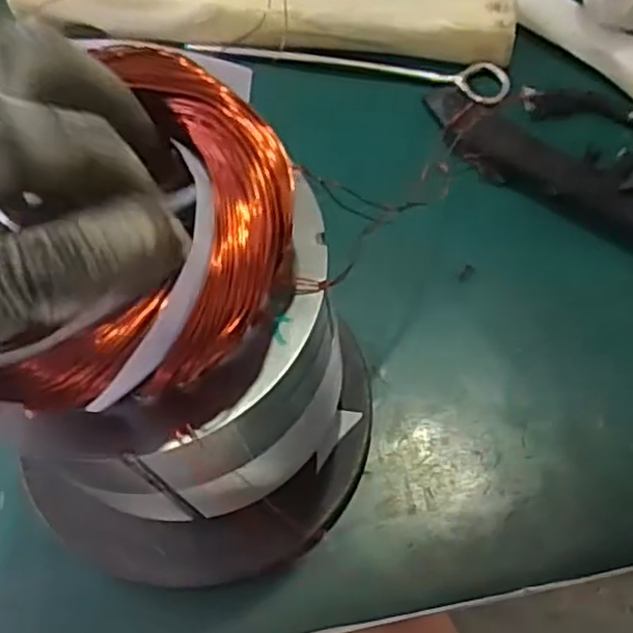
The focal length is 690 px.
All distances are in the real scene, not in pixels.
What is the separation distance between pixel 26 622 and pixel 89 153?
30.3cm

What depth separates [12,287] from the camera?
0.667 feet

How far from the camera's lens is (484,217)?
45.5cm

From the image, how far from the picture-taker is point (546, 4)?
0.500m

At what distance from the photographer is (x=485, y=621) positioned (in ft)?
3.528

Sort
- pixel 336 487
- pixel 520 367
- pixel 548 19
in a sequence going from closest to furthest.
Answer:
pixel 336 487
pixel 520 367
pixel 548 19

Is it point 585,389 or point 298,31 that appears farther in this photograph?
point 298,31

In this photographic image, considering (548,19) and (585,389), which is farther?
(548,19)

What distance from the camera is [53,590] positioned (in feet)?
1.294

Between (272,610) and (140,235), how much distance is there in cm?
23.5

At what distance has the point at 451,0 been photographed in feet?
1.623

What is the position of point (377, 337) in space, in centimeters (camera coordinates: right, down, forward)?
(3.8, 1.7, 42.2)

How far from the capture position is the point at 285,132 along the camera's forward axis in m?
0.486

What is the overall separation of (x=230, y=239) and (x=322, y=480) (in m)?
0.177

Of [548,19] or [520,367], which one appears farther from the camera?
[548,19]

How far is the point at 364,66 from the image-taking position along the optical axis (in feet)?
1.711

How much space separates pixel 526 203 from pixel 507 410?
138 millimetres

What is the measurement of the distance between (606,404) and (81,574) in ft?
1.046

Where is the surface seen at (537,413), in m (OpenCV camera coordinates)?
(0.129, 0.058, 0.390)

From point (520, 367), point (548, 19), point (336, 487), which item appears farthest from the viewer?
point (548, 19)

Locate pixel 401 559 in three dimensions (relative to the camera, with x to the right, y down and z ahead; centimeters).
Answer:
(4.7, 13.5, 36.0)

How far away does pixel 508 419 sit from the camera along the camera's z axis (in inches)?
15.44

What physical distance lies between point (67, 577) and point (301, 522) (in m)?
0.144
